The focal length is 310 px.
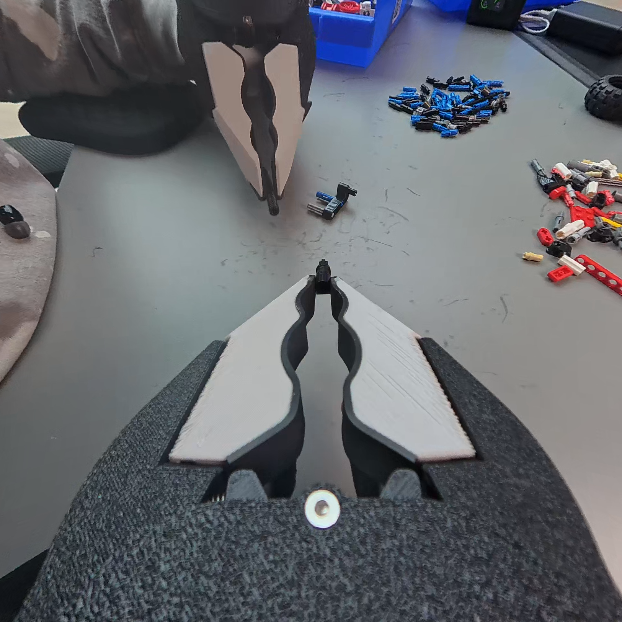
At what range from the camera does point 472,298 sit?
206 millimetres

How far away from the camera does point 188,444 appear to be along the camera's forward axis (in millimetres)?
67

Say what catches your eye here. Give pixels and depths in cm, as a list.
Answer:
- small black connector pin (322, 272): 14.5 cm

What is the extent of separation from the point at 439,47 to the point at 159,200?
44.3 cm

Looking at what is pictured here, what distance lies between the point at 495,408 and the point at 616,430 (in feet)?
0.509

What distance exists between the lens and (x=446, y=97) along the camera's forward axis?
338 millimetres

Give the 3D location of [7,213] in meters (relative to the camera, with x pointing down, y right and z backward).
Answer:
(-0.063, -0.193, -0.209)

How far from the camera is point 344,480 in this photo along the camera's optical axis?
0.501ft

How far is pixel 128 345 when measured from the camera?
7.74 inches

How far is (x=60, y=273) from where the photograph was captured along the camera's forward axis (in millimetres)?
227

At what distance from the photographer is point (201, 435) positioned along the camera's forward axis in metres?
0.069

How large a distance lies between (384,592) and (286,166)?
0.783 ft

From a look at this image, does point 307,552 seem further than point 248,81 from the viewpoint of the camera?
No

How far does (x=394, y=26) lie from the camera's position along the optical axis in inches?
17.59

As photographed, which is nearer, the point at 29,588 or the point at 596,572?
the point at 596,572

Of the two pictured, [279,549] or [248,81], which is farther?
[248,81]

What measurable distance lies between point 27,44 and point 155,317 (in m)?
0.290

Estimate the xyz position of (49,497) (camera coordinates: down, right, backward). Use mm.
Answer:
(89, -124, -155)
